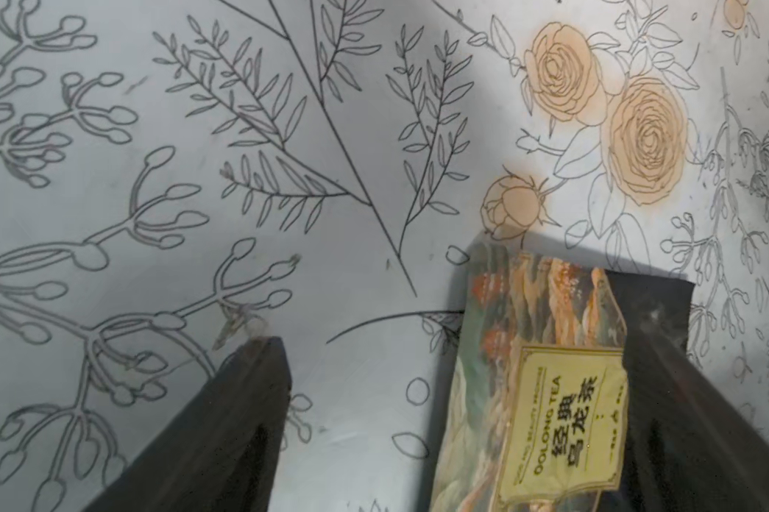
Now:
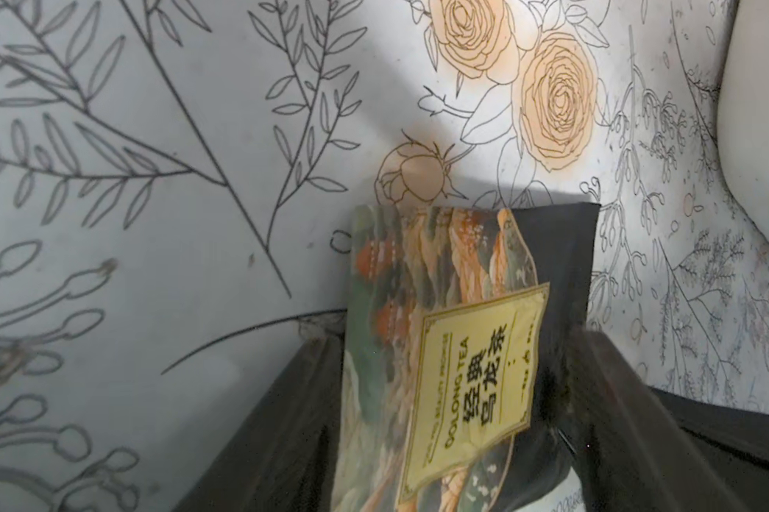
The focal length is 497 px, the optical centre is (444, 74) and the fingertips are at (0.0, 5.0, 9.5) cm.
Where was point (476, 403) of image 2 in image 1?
[564, 442]
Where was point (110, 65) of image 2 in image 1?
[297, 116]
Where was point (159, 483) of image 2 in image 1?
[324, 426]
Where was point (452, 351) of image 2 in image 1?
[546, 385]
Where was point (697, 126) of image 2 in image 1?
out of view
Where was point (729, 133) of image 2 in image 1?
out of view
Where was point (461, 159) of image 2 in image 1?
[555, 191]
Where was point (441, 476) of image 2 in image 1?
[529, 501]
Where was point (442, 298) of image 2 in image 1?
[539, 334]
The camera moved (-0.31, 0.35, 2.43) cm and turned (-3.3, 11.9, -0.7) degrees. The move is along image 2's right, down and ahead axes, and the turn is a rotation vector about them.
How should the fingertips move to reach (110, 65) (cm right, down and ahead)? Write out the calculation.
Match in image 1: (297, 116)
Lens distortion: small
With the camera's turn undone = (297, 116) rotated by (3.3, -11.9, 0.7) degrees = (176, 87)
Shift in x = 176 - 110 = 66 px
Pixels from centre = 176 - 444 = -268 px
Depth = (focal length · move right - pixels from centre · move ahead) / shift = (497 · (-0.31) - (-268) · 2.43) / 66 = (-154.07 - (-651.24)) / 66 = 497.17 / 66 = 7.5 cm
Right of the camera = (x - centre x) · depth / focal length = (110 - 444) · 7.5 / 497 = -5.0 cm
Down from the camera = (y - centre y) · depth / focal length = (65 - 74) · 7.5 / 497 = -0.1 cm
From the fingertips = (right, down, depth) - fingertips = (-5.0, -0.1, 7.5) - (0.0, 5.0, 9.5) = (-5.0, -5.1, -2.0) cm
Between the fingers? no
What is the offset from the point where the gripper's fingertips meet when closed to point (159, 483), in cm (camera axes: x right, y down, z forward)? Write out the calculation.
Match in image 1: (324, 426)
Lens distortion: small
With the camera's turn undone = (324, 426) rotated by (3.3, -11.9, 0.7) degrees = (210, 407)
Shift in y = 407 - 483 = -76 px
Pixels from centre = 407 - 74 = 333 px
Depth = (focal length · move down - pixels from centre · move ahead) / shift = (497 · 0.35 - 333 · 2.43) / (-76) = (173.95 - 809.19) / (-76) = -635.24 / (-76) = 8.4 cm
Right of the camera ≈ -4.8 cm
Down from the camera ≈ 6.5 cm
From the fingertips = (right, down, depth) - fingertips = (-4.8, 6.5, 8.4) - (0.0, 5.0, 9.5) = (-4.8, 1.5, -1.1) cm
Between the fingers? maybe
